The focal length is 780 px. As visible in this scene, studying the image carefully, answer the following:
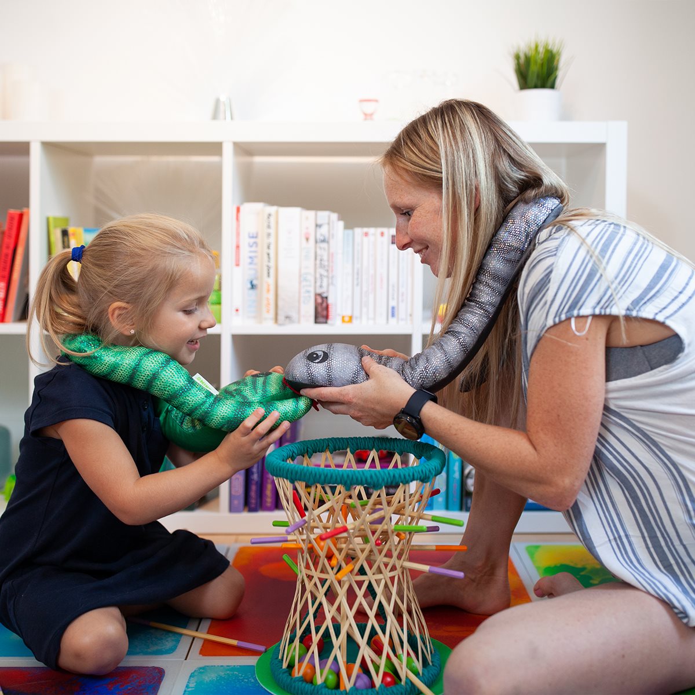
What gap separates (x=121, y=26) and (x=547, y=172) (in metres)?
1.43

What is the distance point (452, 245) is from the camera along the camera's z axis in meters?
1.16

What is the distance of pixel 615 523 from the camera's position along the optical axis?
102 cm

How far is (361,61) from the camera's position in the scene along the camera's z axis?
2080 millimetres

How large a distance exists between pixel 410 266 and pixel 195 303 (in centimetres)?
75

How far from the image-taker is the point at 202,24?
6.77ft

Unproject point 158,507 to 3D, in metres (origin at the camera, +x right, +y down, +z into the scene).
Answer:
(-0.27, 0.23, 1.13)

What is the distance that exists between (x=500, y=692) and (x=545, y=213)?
0.62 meters

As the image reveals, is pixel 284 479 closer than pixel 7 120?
Yes

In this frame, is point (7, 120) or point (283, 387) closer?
point (283, 387)

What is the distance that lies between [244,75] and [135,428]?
118cm

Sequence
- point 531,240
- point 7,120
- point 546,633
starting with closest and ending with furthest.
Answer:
1. point 546,633
2. point 531,240
3. point 7,120

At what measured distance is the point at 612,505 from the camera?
102 cm

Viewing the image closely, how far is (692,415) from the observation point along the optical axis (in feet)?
3.18

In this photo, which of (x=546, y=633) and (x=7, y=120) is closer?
(x=546, y=633)

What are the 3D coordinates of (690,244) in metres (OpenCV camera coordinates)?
(0.91, -0.28, 2.09)

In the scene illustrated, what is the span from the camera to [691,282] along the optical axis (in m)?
1.00

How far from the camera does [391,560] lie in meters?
1.03

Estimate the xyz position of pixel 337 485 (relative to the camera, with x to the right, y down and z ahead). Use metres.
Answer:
(-0.01, 0.18, 1.00)

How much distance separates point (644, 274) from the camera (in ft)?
3.20

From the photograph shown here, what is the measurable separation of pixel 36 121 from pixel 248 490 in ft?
3.27

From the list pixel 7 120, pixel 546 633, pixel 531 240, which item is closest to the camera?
pixel 546 633

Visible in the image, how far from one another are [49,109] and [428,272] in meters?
1.10
